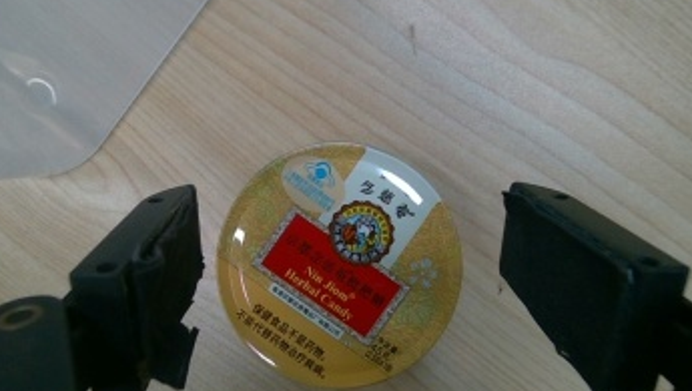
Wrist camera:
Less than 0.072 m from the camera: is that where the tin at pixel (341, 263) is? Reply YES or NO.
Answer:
NO
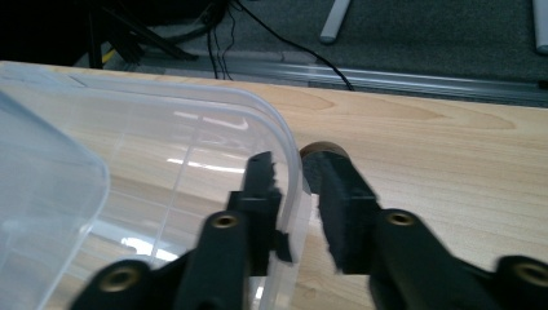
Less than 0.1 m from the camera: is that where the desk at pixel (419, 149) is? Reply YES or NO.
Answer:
NO
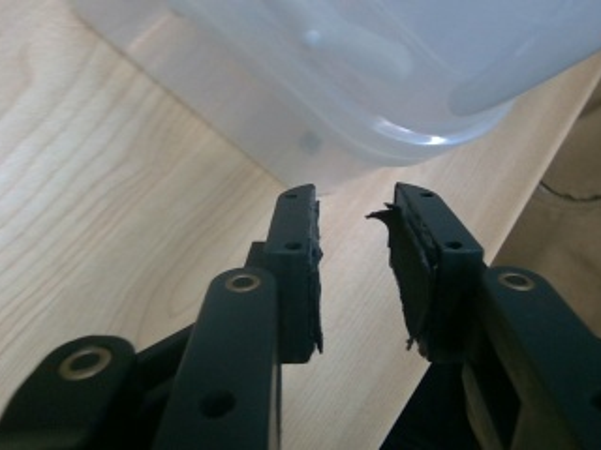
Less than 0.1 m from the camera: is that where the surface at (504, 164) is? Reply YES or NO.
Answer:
NO
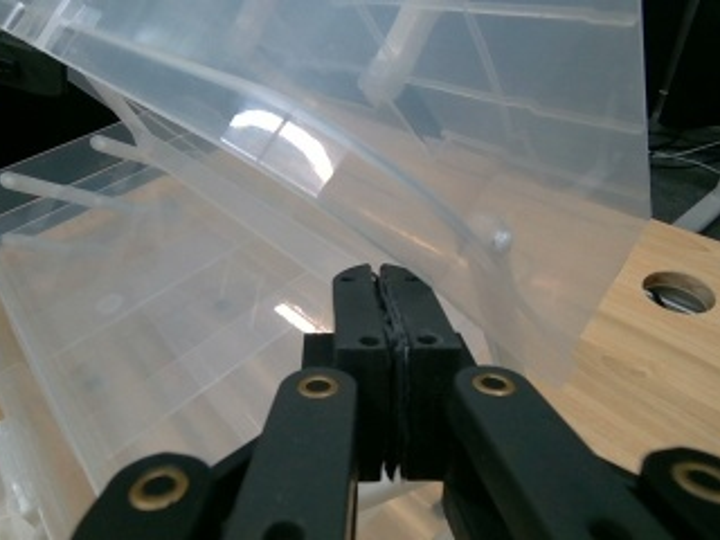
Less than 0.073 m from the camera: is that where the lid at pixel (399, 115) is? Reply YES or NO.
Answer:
NO
